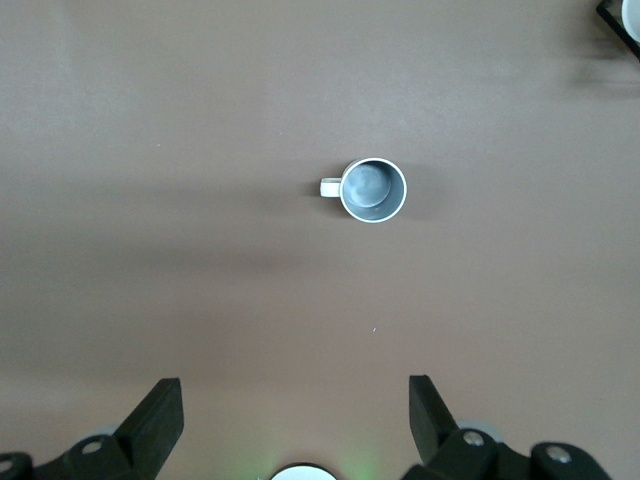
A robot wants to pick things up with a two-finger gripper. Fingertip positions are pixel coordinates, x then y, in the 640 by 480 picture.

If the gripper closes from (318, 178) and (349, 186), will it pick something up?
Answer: Yes

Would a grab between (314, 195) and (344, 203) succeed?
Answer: No

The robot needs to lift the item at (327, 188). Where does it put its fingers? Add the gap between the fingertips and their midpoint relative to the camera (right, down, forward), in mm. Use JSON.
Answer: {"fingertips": [[313, 181], [355, 181]], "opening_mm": 57, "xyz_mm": [16, -80, 520]}

